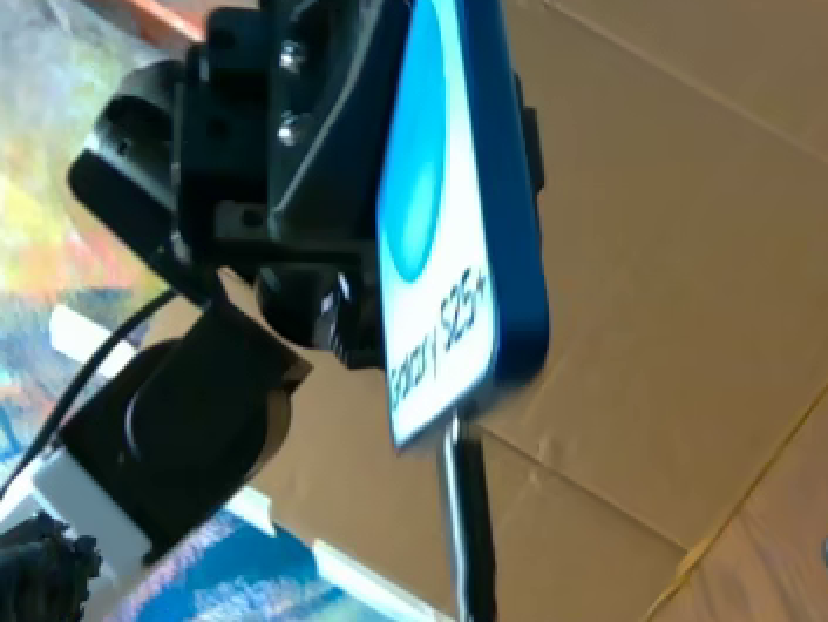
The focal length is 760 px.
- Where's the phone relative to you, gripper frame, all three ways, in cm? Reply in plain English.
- Looks like 0.6 cm right, 2.3 cm up and 2.1 cm forward.
